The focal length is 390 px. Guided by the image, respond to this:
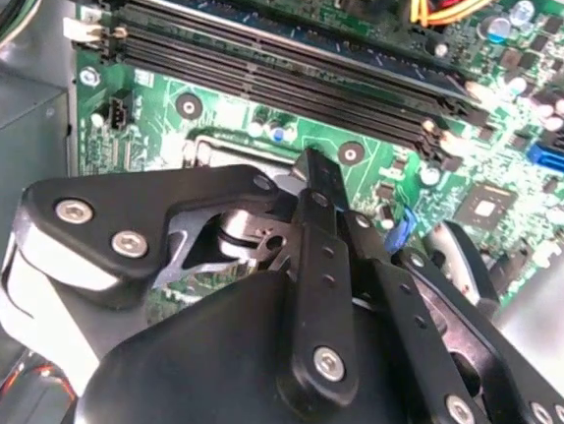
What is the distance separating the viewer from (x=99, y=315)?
71 millimetres

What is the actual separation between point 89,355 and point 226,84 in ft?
0.399

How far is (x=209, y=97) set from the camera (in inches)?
6.65

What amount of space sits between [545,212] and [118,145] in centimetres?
20.9

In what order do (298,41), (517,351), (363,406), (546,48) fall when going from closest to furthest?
(363,406)
(517,351)
(298,41)
(546,48)

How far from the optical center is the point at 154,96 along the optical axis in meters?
0.170

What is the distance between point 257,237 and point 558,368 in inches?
7.79

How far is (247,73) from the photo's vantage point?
15.5cm

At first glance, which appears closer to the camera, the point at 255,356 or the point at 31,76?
the point at 255,356

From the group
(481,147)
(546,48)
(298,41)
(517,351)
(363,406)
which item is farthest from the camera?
(481,147)

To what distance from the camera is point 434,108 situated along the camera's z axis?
0.162 m

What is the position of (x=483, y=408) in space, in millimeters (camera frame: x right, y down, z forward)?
(48, 47, 93)

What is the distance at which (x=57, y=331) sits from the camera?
0.235 feet

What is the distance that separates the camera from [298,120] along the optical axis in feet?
0.563

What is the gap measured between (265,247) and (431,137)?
0.087 metres

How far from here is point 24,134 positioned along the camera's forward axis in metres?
0.159

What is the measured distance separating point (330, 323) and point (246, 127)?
0.119 meters

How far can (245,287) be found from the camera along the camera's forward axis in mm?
84

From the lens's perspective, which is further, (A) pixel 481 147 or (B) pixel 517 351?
(A) pixel 481 147

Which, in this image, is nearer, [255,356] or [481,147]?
[255,356]

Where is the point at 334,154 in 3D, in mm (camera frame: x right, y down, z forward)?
(24, -26, 179)

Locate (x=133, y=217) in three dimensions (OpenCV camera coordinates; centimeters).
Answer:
(-3.0, 0.1, 8.0)
